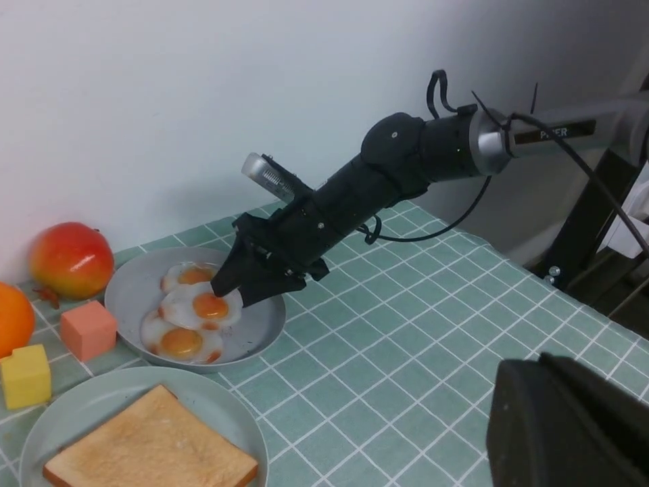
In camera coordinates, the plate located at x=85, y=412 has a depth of 50.3 centimetres.
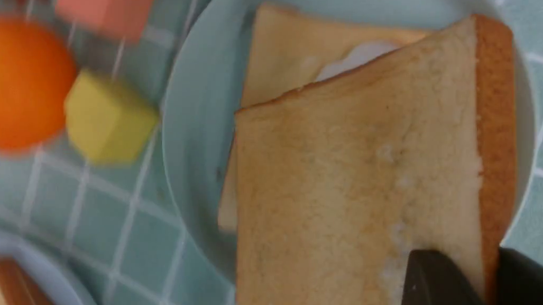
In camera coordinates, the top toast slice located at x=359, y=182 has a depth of 13.6 centimetres.
